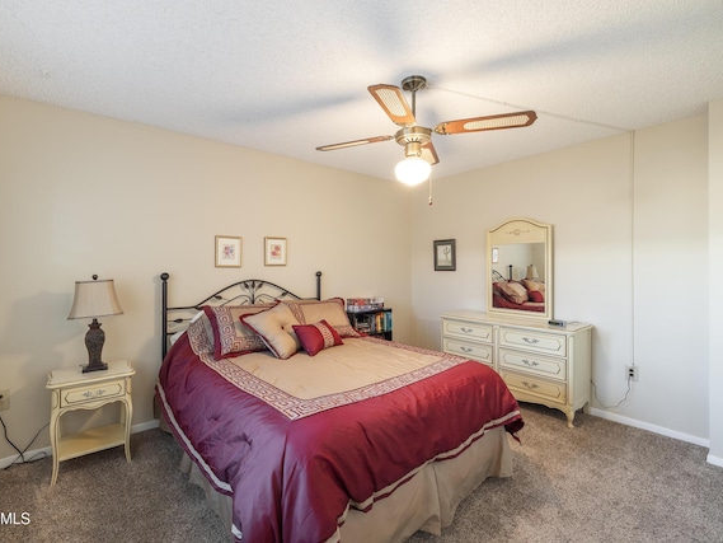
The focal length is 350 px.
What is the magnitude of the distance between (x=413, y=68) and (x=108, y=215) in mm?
2440

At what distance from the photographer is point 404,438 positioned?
5.43ft

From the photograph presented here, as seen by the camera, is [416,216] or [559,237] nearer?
[559,237]

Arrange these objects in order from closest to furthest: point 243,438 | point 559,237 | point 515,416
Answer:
point 243,438 < point 515,416 < point 559,237

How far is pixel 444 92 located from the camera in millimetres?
2346

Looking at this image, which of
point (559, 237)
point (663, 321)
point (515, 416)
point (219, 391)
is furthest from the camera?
point (559, 237)

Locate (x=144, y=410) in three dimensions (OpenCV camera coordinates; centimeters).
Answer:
(-178, 113, 278)

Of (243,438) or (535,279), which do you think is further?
(535,279)

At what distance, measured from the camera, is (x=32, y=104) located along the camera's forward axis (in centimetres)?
235

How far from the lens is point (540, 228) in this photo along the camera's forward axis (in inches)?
143

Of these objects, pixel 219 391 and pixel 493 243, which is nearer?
pixel 219 391

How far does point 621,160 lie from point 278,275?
3.32m

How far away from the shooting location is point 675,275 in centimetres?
291

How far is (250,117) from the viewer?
8.78ft

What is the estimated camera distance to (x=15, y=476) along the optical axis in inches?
84.1

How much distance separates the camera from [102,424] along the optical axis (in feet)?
8.43

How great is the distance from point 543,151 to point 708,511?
2972mm

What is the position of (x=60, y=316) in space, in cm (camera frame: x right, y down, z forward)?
(-217, 32, 242)

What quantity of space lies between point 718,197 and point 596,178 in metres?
0.92

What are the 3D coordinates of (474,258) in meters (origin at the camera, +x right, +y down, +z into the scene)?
(1.32, -0.15, 4.19)

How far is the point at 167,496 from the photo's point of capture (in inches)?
78.6

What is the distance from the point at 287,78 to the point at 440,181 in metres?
2.80

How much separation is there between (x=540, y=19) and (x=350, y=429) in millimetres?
2080
